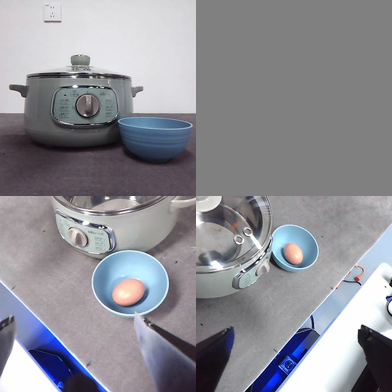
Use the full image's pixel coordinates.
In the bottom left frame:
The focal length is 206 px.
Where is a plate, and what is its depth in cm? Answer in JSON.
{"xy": [110, 270], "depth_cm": 37.3}
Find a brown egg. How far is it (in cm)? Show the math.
Position in the image: (128, 292)
Edges: (114, 301), (142, 283)
Span in pixels = √((142 - 114)² + (301 - 283)²) = 33 px
Actual span ≈ 5.7 cm
Depth = focal length × actual span / span in pixels = 206 × 5.7 / 33 = 35.6 cm
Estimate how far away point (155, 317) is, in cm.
35.1
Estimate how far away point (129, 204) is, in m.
0.461
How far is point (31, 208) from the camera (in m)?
0.538
